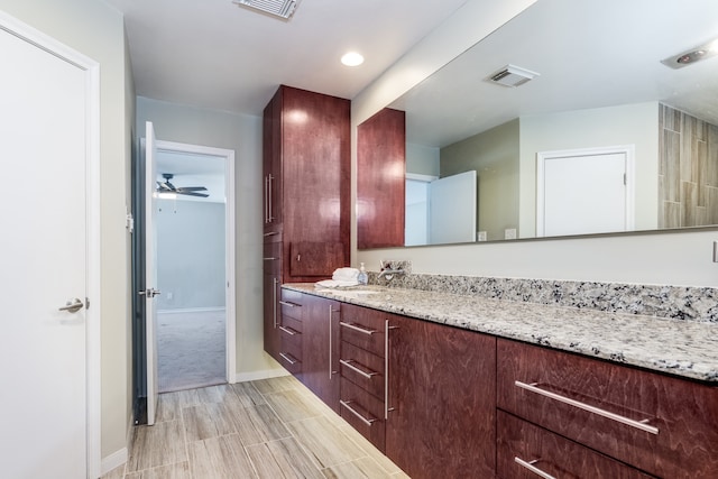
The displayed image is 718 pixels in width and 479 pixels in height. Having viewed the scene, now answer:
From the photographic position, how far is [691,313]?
43.3 inches

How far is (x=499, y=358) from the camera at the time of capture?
99 centimetres

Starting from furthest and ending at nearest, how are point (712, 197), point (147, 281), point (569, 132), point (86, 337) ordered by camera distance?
point (147, 281) > point (86, 337) > point (569, 132) > point (712, 197)

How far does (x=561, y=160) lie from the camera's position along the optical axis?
1.48m

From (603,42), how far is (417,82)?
3.66 feet

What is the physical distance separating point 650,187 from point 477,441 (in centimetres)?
99

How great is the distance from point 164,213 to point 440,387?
26.0ft

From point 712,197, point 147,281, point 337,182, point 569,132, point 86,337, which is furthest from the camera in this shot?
point 337,182

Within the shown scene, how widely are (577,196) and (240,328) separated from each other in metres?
2.92

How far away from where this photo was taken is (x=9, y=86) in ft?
5.08

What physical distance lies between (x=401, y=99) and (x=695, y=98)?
5.30 feet

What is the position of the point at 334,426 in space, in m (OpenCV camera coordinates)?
(-0.16, 1.26, 2.47)

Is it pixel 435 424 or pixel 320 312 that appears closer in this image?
pixel 435 424

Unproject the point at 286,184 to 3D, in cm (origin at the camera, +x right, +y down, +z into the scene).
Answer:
(-57, -43, 288)

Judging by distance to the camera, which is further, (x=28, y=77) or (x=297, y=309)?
(x=297, y=309)

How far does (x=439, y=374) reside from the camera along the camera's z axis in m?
1.20

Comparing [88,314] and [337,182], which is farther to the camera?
[337,182]

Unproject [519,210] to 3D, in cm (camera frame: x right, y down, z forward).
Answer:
(74, -13, 168)

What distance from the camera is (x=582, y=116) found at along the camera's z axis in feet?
4.63

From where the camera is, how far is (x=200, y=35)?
2207 millimetres

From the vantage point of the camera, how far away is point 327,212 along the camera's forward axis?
3.01 meters

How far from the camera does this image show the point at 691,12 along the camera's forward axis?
3.63 ft

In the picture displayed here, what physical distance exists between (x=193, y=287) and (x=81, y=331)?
21.3 ft
